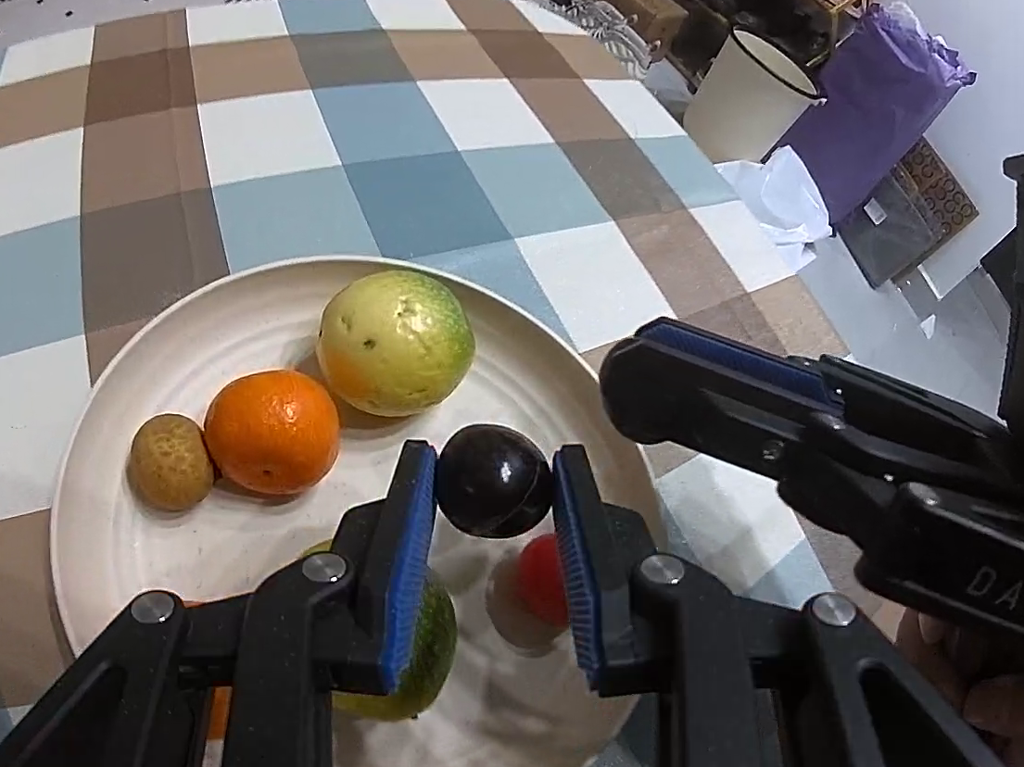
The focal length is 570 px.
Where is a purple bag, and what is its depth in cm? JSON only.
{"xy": [886, 94], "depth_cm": 95.6}
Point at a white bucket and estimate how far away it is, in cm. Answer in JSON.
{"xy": [750, 89], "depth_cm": 105.0}
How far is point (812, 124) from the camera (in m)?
1.134
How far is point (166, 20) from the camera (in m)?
0.292
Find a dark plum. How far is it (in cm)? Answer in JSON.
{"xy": [494, 481], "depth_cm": 11.5}
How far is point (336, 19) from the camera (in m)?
0.339
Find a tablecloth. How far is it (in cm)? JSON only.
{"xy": [323, 130], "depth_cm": 27.7}
